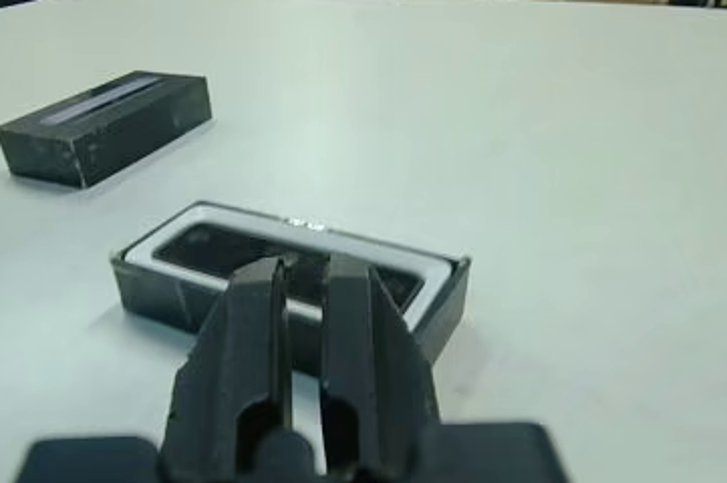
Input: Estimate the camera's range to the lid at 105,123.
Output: 29.9 centimeters
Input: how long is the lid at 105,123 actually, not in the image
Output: 12.3 centimeters
